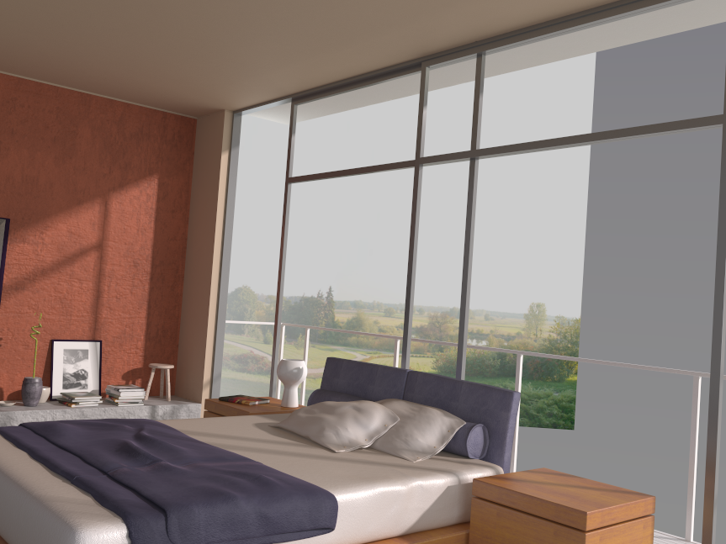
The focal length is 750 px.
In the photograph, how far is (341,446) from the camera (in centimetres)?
398

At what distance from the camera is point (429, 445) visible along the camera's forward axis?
3949mm

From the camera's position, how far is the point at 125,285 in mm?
7356

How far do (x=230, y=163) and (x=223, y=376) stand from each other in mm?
17582

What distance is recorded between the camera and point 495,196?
24.4 meters

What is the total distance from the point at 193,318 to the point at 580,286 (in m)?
19.0

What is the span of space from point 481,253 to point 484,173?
104 inches

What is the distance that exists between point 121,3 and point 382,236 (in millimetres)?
19651

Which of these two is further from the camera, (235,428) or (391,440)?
(235,428)

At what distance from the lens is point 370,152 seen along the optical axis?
2442 cm

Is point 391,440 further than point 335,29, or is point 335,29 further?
point 335,29

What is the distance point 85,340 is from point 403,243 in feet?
58.2

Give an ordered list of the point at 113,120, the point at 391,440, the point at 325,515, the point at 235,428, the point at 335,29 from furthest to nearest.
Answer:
the point at 113,120 → the point at 335,29 → the point at 235,428 → the point at 391,440 → the point at 325,515

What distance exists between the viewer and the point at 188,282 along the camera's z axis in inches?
302

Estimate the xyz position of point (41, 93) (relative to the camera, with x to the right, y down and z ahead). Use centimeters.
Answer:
(-291, -162, 682)

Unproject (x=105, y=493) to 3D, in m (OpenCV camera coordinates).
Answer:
(-0.95, 0.82, 2.79)

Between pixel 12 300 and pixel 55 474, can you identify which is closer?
pixel 55 474

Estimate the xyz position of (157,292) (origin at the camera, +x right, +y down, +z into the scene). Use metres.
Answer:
(-2.07, 0.20, 7.57)

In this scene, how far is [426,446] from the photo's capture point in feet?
12.9

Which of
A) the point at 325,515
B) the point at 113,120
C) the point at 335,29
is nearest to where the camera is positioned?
the point at 325,515

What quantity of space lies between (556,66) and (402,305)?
9429 millimetres

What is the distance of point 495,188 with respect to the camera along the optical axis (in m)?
24.4

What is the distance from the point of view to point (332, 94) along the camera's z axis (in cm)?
627
